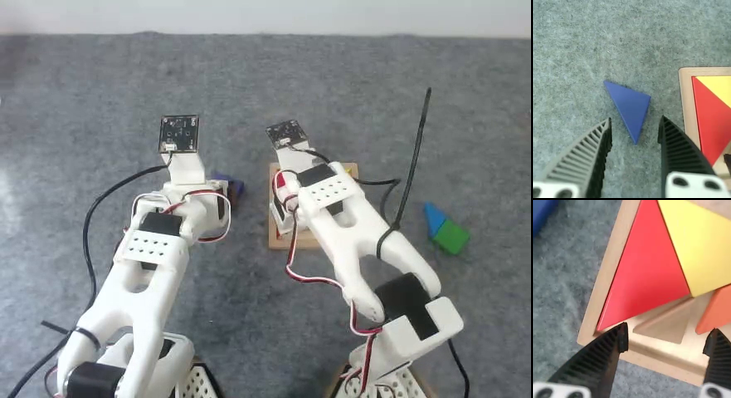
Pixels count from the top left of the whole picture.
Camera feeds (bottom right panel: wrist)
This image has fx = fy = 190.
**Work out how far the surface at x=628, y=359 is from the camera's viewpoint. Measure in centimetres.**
13.7 centimetres

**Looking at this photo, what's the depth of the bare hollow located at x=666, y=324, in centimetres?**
13.0 centimetres

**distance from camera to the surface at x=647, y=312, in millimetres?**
131 millimetres

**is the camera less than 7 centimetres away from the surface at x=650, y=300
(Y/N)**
N

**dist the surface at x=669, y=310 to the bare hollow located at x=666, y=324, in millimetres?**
10 millimetres

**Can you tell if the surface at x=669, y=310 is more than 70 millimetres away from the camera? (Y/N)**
Y

